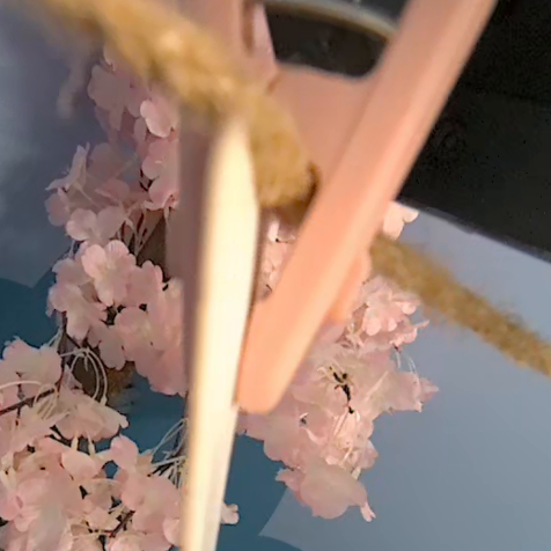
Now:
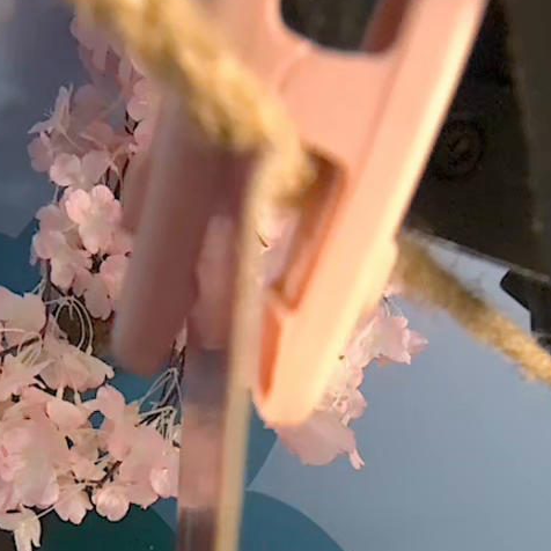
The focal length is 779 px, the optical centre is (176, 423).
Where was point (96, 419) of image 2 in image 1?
[110, 469]
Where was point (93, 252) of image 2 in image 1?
[107, 305]
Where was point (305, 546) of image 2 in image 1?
out of view
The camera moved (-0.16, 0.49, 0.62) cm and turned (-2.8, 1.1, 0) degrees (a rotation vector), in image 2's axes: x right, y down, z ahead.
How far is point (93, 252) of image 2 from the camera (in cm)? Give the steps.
In image 1: (107, 305)
Lens distortion: small, but non-square pixels can throw off triangulation
Estimated depth: about 49.6 cm
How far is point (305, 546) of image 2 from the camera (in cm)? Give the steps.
In image 1: out of view, so can't triangulate
Estimated depth: about 79.6 cm
